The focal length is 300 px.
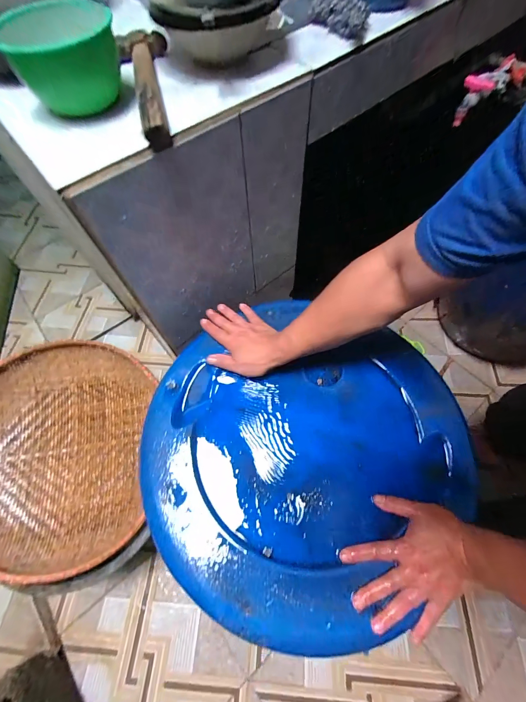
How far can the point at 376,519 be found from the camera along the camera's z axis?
42.6 cm

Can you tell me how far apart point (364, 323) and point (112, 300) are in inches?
50.40

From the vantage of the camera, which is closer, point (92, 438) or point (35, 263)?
point (92, 438)

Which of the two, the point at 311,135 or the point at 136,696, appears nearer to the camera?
the point at 311,135

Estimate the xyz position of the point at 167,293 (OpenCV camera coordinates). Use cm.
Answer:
(-17.9, -10.8, 56.0)

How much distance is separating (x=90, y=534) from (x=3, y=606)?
1.334 ft

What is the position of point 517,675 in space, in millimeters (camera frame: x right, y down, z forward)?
(670, 854, 785)

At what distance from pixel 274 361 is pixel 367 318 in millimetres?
167

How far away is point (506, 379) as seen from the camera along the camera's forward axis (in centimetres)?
112.8

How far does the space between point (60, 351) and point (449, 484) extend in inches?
36.52

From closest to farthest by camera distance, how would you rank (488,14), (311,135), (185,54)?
(185,54) < (311,135) < (488,14)

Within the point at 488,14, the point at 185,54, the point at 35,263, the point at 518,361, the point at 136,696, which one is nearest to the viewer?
the point at 185,54

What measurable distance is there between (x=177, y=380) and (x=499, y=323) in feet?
3.203

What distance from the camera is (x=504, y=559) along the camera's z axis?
1.025 feet

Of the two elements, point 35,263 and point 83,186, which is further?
point 35,263

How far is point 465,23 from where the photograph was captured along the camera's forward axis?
0.587 metres

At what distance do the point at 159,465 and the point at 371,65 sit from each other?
2.434 feet

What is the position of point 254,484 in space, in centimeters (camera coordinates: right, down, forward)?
(-1.2, 20.7, 46.2)

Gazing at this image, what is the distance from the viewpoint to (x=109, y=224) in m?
0.400

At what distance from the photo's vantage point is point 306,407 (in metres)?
0.514

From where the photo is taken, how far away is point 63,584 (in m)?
0.644

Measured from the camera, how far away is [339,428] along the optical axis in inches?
19.84

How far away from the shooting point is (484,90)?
646mm
